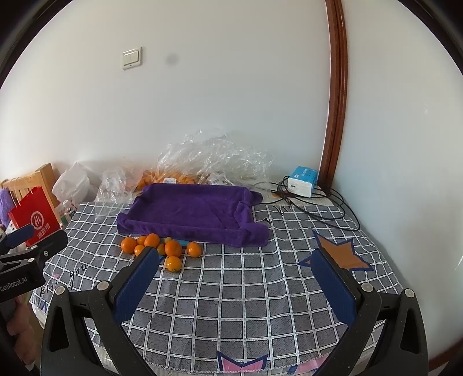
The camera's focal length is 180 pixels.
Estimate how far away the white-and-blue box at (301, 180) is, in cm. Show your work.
Actual size ≈ 9.3 cm
Opposite edges: (289, 176), (315, 185)
Size in pixels = √((315 − 289)² + (185 − 176)²) = 28 px
Distance = focal length × actual size / size in pixels = 180 × 9.3 / 28 = 59.8 cm
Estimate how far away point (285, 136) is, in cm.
65.7
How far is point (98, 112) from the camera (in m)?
0.538
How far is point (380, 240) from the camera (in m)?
0.396
